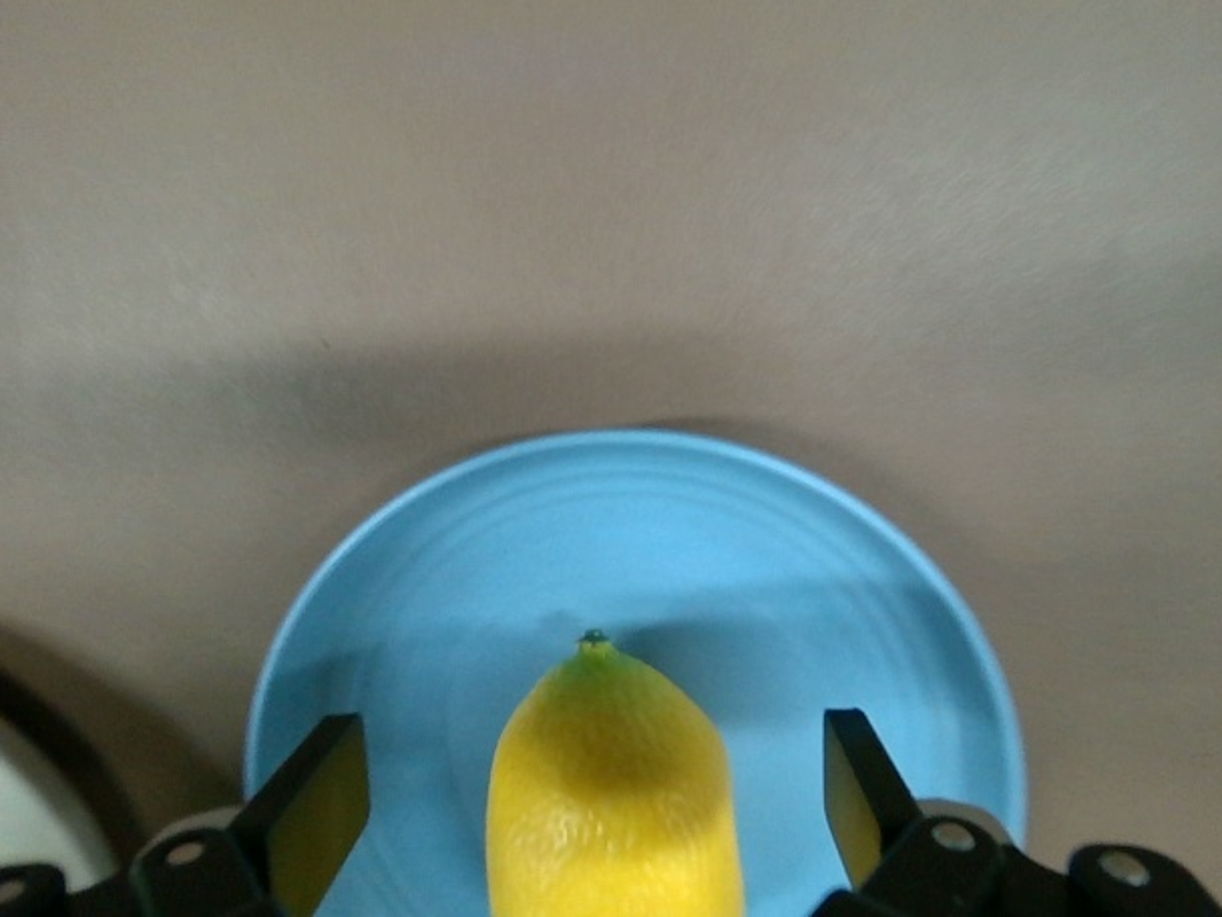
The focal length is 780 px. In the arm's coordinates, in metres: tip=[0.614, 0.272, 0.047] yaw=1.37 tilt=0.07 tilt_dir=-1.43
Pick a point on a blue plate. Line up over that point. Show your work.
Blue plate: at (644, 535)
Spot straight below the gripper: (602, 696)
Offset right in the image: about 0.008 m
Offset up in the image: about 0.028 m
Image right, in the arm's axes = (cos(yaw), sin(yaw)) = (cos(1.37), sin(1.37)) = (0.199, 0.980)
Image up, in the arm's axes = (-sin(yaw), cos(yaw)) = (-0.980, 0.199)
Move = offset right * image right + offset up * image up = 0.008 * (0.199, 0.980) + 0.028 * (-0.980, 0.199) = (-0.026, 0.013) m
Goal = tip + move = (0.614, 0.272) + (-0.026, 0.013) = (0.588, 0.285) m
Length of the move = sqrt((-0.026)^2 + 0.013^2) = 0.029 m
Lined up already (within 0.02 m)? 0.029 >= 0.02, so no
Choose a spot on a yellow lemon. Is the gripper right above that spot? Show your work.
Yellow lemon: at (614, 785)
Spot straight below the gripper: (602, 696)
Offset right in the image: about 0.003 m
Offset up in the image: about -0.012 m
Image right, in the arm's axes = (cos(yaw), sin(yaw)) = (cos(1.37), sin(1.37)) = (0.199, 0.980)
Image up, in the arm's axes = (-sin(yaw), cos(yaw)) = (-0.980, 0.199)
Move = offset right * image right + offset up * image up = 0.003 * (0.199, 0.980) + (-0.012) * (-0.980, 0.199) = (0.012, 0.001) m
Goal = tip + move = (0.614, 0.272) + (0.012, 0.001) = (0.626, 0.273) m
Length of the move = sqrt(0.012^2 + 0.001^2) = 0.012 m
Lined up (within 0.02 m)? 0.012 < 0.02, so yes
